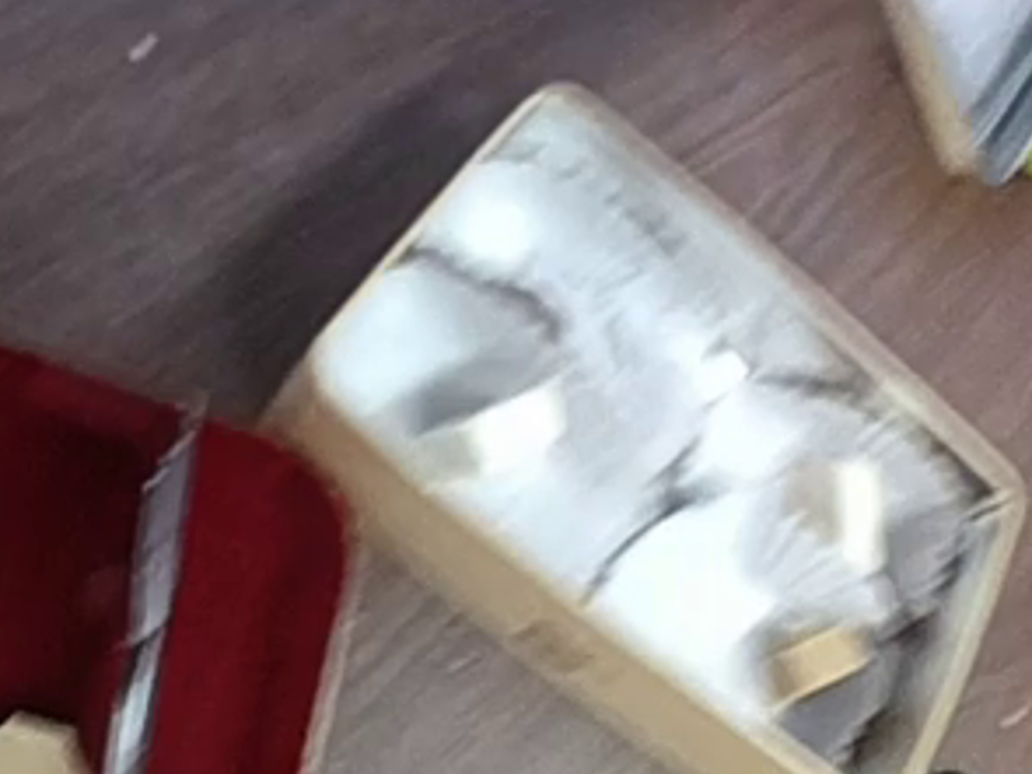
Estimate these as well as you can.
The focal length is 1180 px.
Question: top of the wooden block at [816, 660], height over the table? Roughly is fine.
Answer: about 2 centimetres

